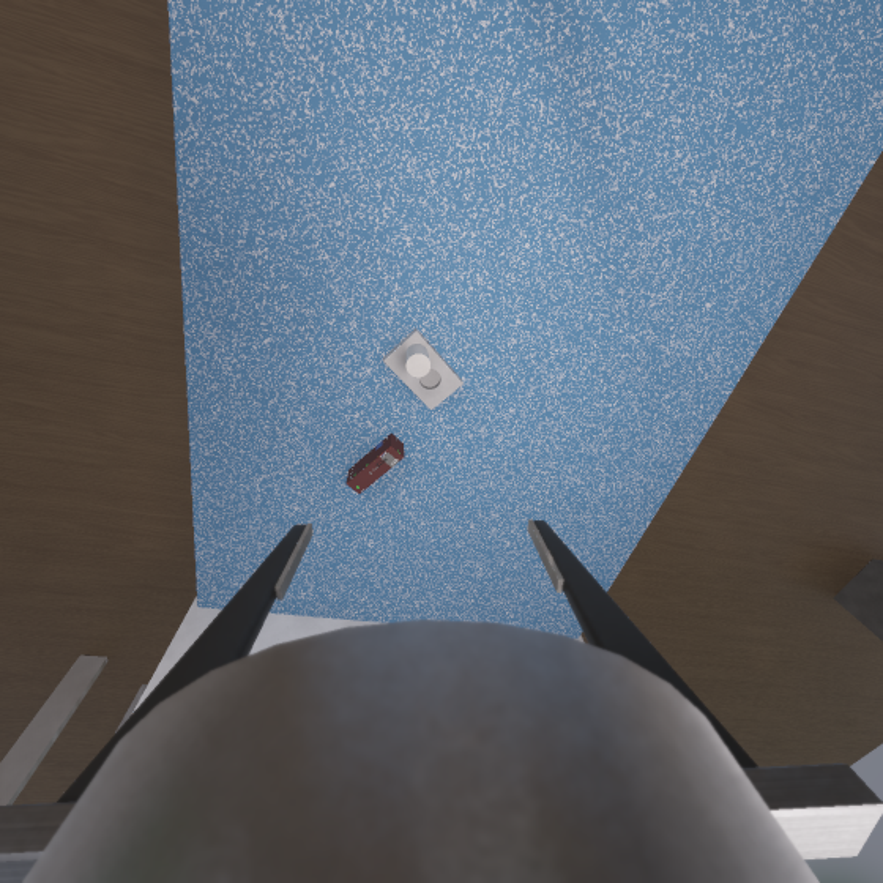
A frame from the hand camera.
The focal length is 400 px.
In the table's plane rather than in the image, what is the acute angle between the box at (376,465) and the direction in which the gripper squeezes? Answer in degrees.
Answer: 42
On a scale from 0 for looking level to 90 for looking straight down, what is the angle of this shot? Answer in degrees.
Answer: 61
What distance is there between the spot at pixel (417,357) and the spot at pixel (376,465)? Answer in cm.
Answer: 17.0
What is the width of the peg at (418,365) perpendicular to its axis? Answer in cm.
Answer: 2.8
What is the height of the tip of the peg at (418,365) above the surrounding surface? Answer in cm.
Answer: 4.4
